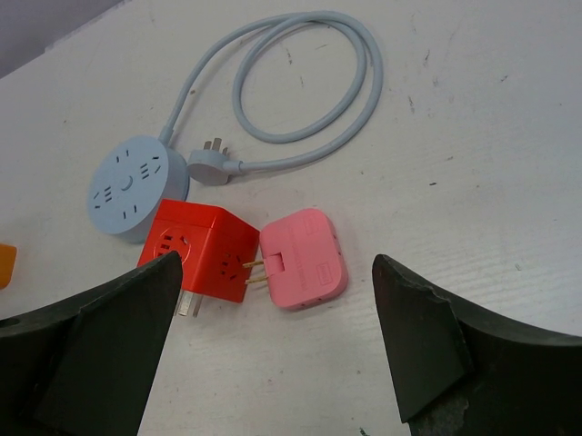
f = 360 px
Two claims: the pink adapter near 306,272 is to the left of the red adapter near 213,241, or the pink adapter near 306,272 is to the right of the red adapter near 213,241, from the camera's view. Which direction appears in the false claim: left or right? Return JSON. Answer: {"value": "left"}
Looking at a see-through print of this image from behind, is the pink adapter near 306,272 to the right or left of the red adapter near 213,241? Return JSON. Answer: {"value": "left"}
